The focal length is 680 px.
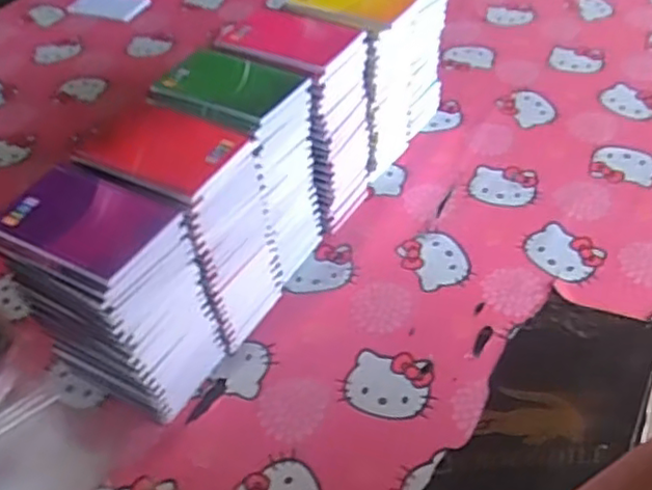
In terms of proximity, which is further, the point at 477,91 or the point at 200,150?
the point at 477,91

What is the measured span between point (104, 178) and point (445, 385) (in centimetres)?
36.1

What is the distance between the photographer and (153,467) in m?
0.61

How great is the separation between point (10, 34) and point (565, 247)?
3.373 feet

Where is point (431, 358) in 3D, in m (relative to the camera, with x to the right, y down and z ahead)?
(0.103, 0.111, 0.670)

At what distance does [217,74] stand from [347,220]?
0.786ft

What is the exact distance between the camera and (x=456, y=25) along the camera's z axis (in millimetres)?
1158

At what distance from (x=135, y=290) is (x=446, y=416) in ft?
1.00

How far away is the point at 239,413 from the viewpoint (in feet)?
2.10

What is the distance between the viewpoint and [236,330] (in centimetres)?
67.6

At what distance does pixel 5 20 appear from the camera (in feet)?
4.12

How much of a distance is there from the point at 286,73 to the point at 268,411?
0.32m

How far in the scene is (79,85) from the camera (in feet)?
3.60

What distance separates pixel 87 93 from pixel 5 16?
33.9 centimetres

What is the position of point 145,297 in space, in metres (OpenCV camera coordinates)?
(-0.140, 0.041, 0.529)

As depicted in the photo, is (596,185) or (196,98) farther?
(596,185)

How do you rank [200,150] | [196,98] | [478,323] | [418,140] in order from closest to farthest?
[200,150] → [196,98] → [478,323] → [418,140]

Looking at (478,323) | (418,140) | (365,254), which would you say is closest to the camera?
(478,323)

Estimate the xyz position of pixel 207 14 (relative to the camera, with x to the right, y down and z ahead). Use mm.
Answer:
(-216, -419, 1240)

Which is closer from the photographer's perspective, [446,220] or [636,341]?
[636,341]

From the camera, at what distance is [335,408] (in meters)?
0.64

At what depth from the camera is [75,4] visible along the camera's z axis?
129.8 centimetres

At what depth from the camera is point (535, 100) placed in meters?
0.98
